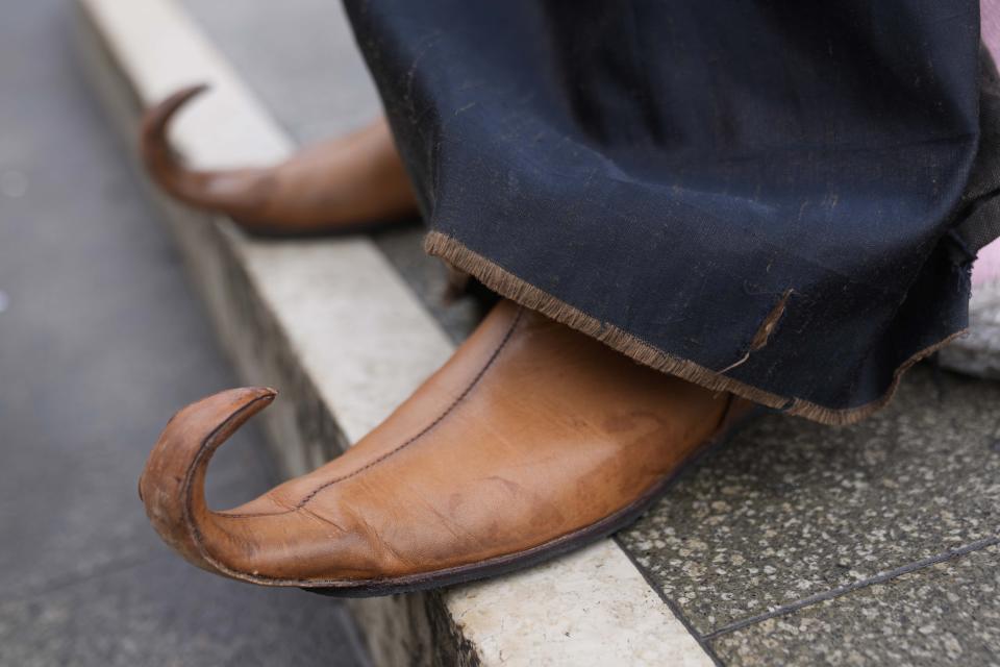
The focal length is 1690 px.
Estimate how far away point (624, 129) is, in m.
0.752
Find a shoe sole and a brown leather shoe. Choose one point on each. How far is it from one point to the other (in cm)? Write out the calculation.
Shoe sole: at (536, 550), depth ≈ 70.2 cm
Brown leather shoe: at (448, 468), depth ≈ 69.4 cm
Gap in the image plane ≈ 5.1 cm
Depth gap = 70.2 − 69.4 = 0.8 cm
Distance = √(gap in the image plane² + depth gap²) = √(5.1² + 0.8²) = 5.2 cm
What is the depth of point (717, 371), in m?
0.693
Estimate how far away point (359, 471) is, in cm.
68.8
